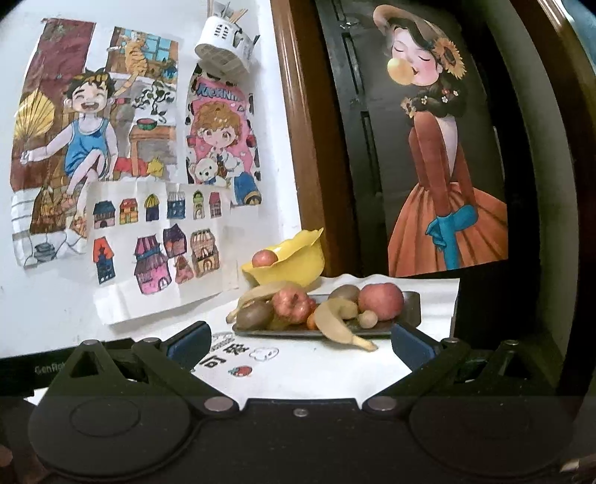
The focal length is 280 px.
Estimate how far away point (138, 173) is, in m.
0.472
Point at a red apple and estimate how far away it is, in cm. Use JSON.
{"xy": [382, 301], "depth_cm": 40.7}
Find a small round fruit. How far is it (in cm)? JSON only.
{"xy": [368, 318], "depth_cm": 39.5}
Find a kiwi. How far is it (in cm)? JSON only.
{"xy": [254, 315], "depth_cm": 44.4}
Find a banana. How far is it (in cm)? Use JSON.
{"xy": [335, 324], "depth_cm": 34.7}
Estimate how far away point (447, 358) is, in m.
0.075
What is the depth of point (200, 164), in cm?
60.9
